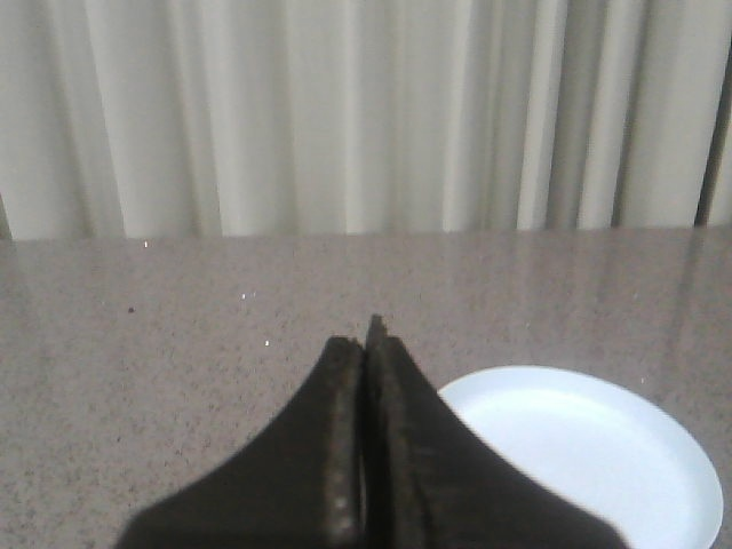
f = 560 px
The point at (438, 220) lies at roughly 790 millimetres from the camera.
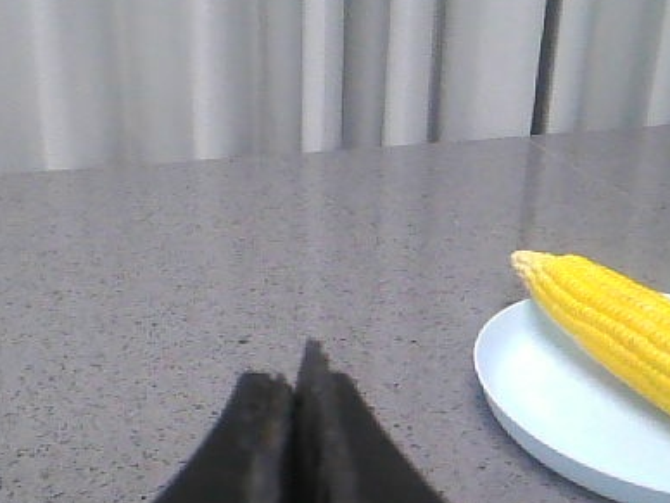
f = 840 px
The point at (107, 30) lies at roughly 738 millimetres from the camera.
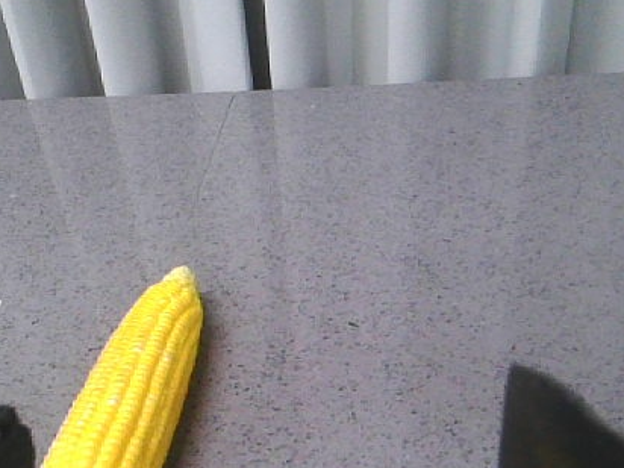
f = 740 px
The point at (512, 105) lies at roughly 682 millimetres from the camera.
